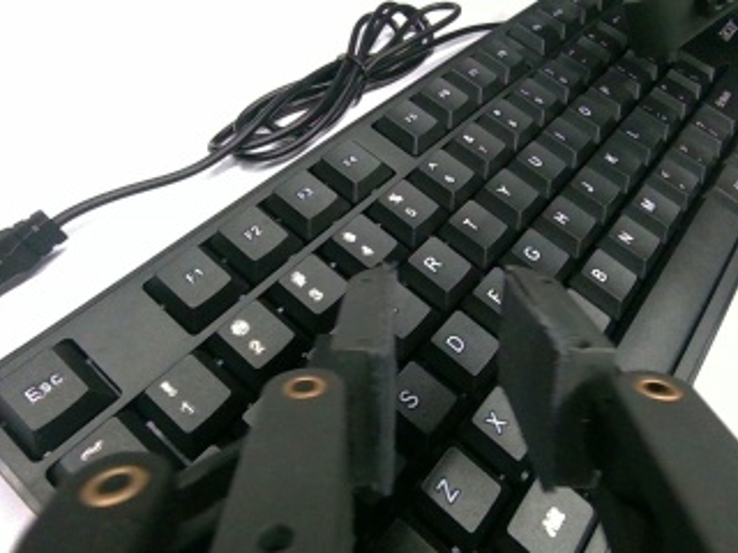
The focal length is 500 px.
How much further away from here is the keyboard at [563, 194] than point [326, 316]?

32 mm

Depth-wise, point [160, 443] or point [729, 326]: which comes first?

point [160, 443]

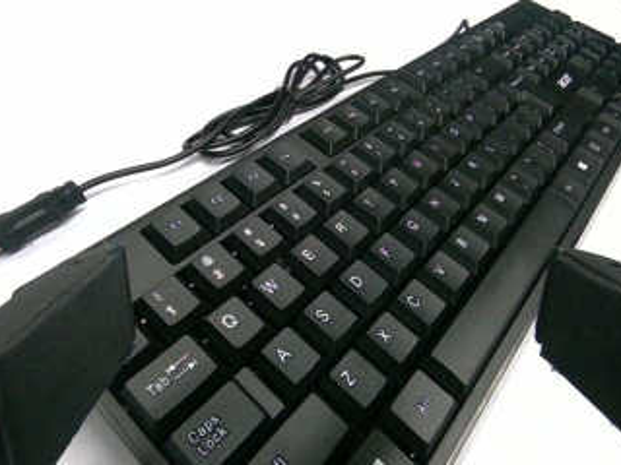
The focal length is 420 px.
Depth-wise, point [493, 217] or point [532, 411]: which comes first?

point [532, 411]

